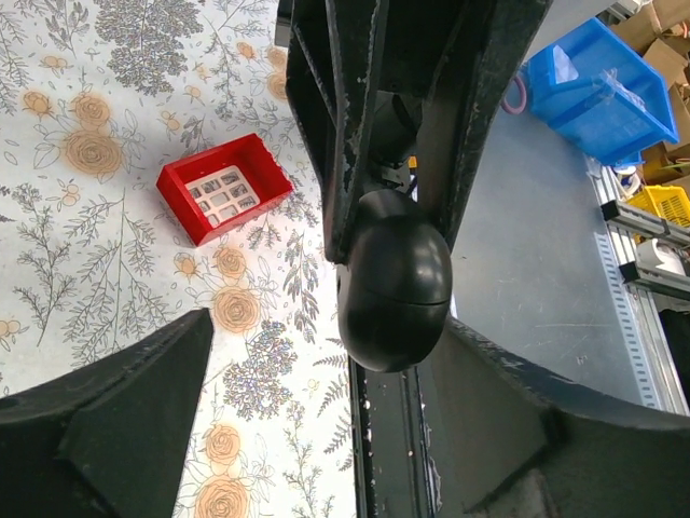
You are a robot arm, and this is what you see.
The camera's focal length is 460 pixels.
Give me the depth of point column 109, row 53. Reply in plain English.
The distance from the camera to point column 109, row 53 is 41cm.
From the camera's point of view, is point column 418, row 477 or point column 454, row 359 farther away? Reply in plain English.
Of point column 454, row 359 and point column 418, row 477, the camera is farther from point column 418, row 477.
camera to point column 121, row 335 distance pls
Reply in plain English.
The z-distance from the camera to point column 121, row 335 is 33cm.
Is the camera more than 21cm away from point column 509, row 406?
Nope.
